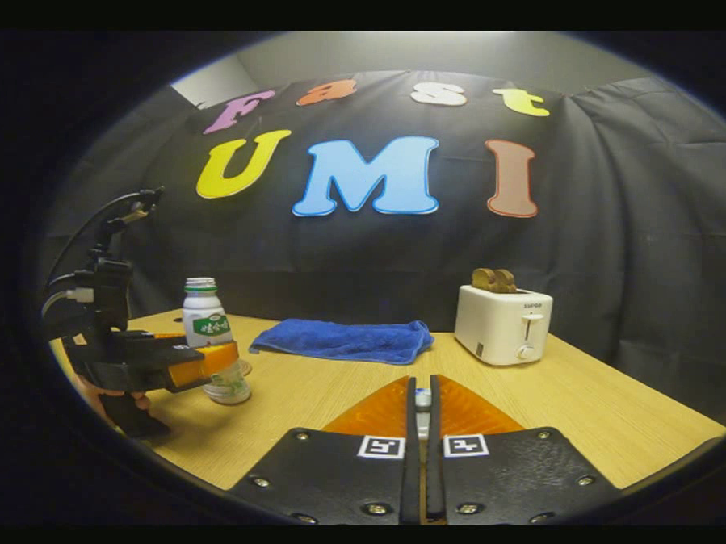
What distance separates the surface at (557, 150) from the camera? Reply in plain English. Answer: From the viewpoint of this photo, the surface at (557, 150) is 53.2 centimeters away.
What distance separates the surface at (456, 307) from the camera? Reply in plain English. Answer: From the viewpoint of this photo, the surface at (456, 307) is 61.3 centimeters away.
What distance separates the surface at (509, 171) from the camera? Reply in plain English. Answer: From the viewpoint of this photo, the surface at (509, 171) is 56.7 centimeters away.
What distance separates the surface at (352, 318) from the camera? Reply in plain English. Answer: From the viewpoint of this photo, the surface at (352, 318) is 65.7 centimeters away.
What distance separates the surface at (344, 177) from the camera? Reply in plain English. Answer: From the viewpoint of this photo, the surface at (344, 177) is 62.9 centimeters away.
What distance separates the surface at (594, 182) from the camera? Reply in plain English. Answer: From the viewpoint of this photo, the surface at (594, 182) is 45.8 centimeters away.
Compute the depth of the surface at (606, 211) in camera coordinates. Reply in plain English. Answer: In this image, the depth of the surface at (606, 211) is roughly 43.4 centimeters.
